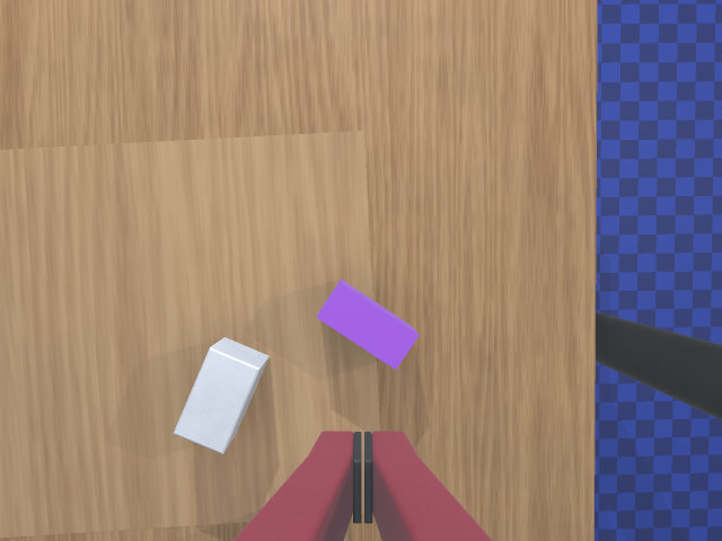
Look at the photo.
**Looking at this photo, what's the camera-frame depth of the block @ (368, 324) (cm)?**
Close to 32.5 centimetres.

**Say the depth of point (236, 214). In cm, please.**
35.6 centimetres or so.

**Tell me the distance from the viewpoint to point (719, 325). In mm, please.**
Approximately 1244 millimetres.

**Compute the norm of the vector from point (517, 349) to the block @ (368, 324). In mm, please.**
The distance is about 115 millimetres.

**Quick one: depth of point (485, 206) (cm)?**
Roughly 35.9 centimetres from the viewpoint.

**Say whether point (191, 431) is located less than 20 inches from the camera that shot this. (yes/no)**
Yes

